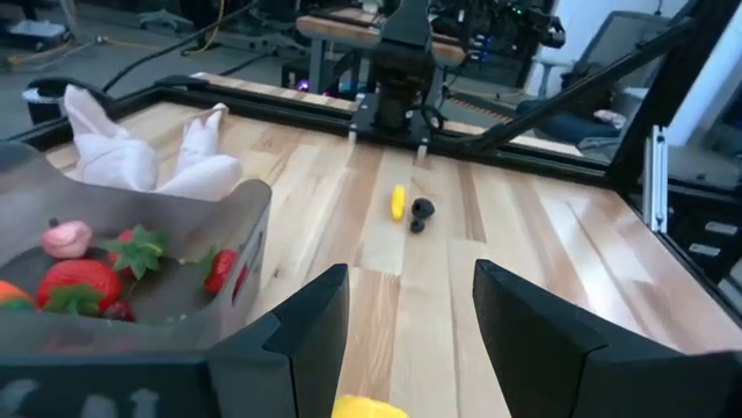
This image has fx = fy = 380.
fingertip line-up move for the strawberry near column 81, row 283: 18.7 centimeters left, then 6.1 centimeters down.
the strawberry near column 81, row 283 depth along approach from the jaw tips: 9.9 centimeters.
